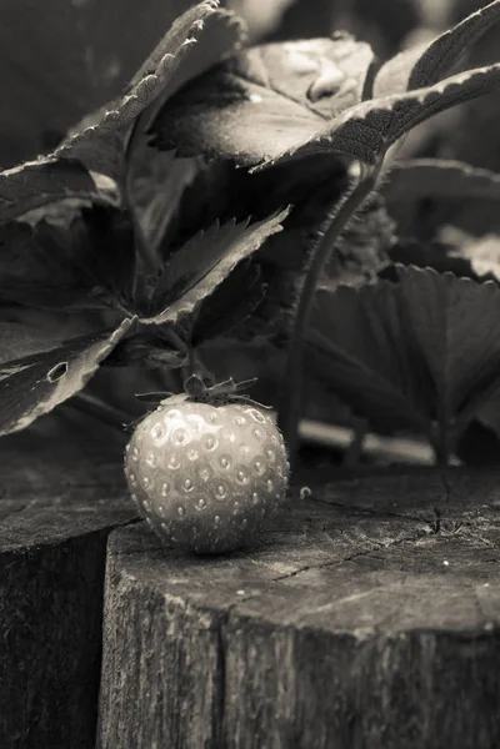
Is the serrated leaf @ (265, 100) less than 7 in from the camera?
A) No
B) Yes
A
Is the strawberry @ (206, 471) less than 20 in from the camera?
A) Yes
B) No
A
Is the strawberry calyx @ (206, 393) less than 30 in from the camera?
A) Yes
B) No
A
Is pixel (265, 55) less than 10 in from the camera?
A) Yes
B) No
B
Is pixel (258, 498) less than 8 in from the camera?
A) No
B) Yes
A
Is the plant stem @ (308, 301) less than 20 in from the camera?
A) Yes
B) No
A
